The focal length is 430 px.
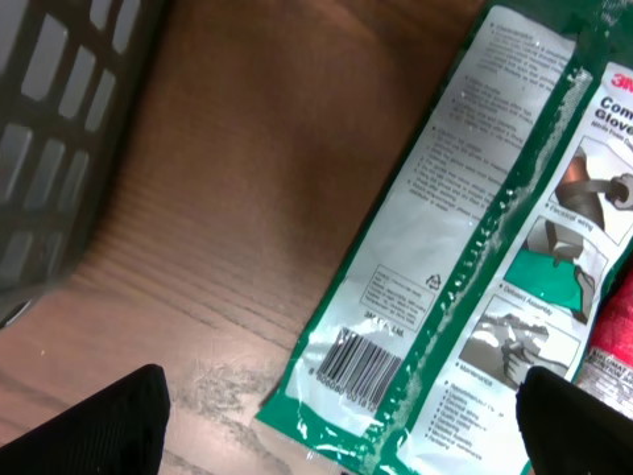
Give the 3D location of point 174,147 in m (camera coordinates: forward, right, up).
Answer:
(0.242, -0.078, 0.050)

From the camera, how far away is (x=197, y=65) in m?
0.244

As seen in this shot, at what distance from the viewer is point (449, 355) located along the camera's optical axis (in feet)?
0.725

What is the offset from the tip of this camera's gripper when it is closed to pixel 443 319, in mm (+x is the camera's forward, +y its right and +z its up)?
(127, 63, -9)

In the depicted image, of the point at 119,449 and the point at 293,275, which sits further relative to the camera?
the point at 293,275

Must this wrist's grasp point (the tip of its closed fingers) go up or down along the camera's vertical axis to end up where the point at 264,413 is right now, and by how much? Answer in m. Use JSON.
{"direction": "down", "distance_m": 0.059}

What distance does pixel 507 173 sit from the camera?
22.0 cm

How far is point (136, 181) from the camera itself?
24.2cm

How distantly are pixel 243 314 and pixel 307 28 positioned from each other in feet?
0.541

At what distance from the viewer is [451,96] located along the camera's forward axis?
0.756ft

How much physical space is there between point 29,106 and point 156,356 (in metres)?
0.144

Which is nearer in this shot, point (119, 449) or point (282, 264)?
point (119, 449)

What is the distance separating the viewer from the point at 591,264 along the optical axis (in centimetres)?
21.4

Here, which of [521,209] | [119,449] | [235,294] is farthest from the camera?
[235,294]

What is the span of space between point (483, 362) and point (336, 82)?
17.2cm

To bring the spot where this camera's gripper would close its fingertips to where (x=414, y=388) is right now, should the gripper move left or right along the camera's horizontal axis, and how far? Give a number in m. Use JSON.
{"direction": "right", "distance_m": 0.047}

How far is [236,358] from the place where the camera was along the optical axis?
0.780 feet

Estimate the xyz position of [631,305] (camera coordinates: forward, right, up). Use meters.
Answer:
(0.211, 0.163, -0.035)

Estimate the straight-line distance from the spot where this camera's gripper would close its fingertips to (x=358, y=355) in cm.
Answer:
13.3

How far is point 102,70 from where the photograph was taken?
0.182m

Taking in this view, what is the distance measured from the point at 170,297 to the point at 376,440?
13.4 centimetres

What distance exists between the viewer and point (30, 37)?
0.136m

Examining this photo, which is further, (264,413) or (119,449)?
(264,413)

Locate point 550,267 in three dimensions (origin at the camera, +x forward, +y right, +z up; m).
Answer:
(0.215, 0.122, -0.015)

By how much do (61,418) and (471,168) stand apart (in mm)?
207

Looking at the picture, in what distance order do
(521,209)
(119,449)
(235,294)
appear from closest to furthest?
(119,449), (521,209), (235,294)

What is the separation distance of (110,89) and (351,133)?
121 millimetres
